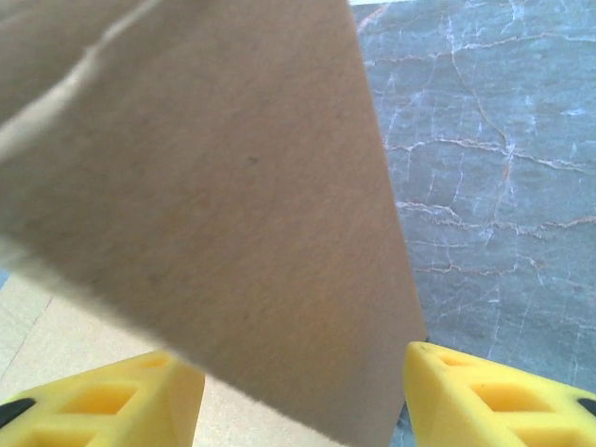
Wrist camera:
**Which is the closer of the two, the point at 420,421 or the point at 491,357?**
The point at 420,421.

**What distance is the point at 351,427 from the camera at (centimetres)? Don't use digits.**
Eleven centimetres.

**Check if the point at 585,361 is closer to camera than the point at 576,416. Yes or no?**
No.

